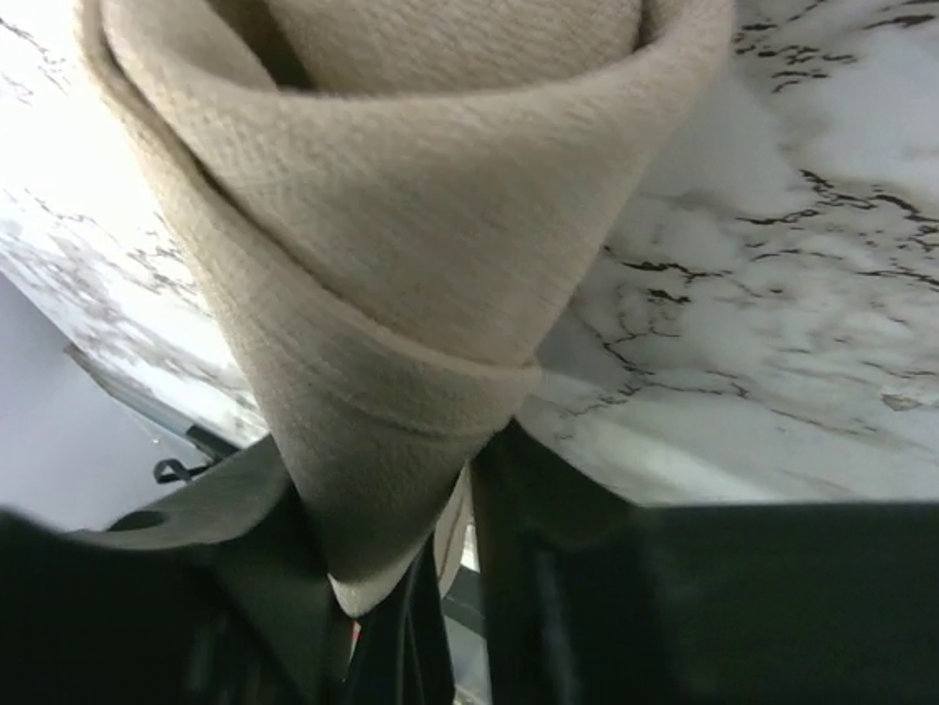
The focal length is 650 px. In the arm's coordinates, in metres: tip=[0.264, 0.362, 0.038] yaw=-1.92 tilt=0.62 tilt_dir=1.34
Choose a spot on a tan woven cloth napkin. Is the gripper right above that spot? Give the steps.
Tan woven cloth napkin: at (396, 118)
Spot straight below the gripper: (458, 332)
Offset right in the picture ≈ 0.016 m (measured parallel to the ground, though from here the point appears left of the landing spot)
Offset up in the picture ≈ 0.095 m
Picture right, in the arm's axes = (cos(yaw), sin(yaw)) = (cos(-1.92), sin(-1.92)) = (-0.342, -0.940)
Picture up, in the arm's axes = (-sin(yaw), cos(yaw)) = (0.940, -0.342)
Move = offset right × picture right + offset up × picture up = 0.016 × (-0.342, -0.940) + 0.095 × (0.940, -0.342) = (0.084, -0.048) m
Goal = tip + move = (0.264, 0.362) + (0.084, -0.048) = (0.348, 0.314) m
Distance to move = √(0.084² + (-0.048)²) = 0.097 m
Lined up (within 0.02 m)? 0.097 ≥ 0.02, so no
